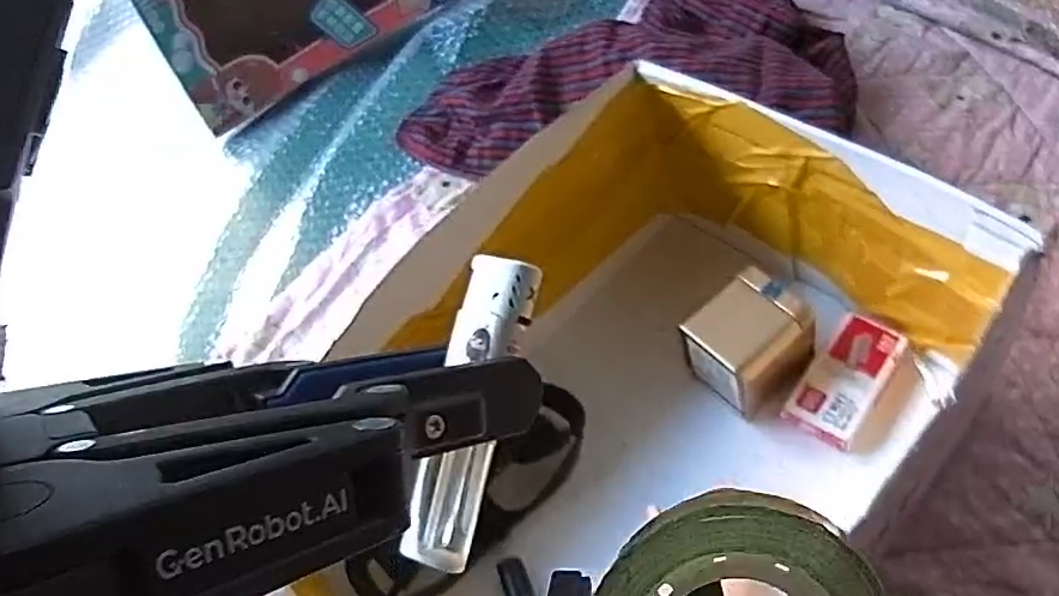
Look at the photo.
Estimate the red-and-white pack at (837, 395)'s real width, not how big it looks in the image. Report lengths in cm.
4 cm
Okay, the green tape roll at (718, 536) versus the red-and-white pack at (837, 395): which one's closer to the camera?
the green tape roll
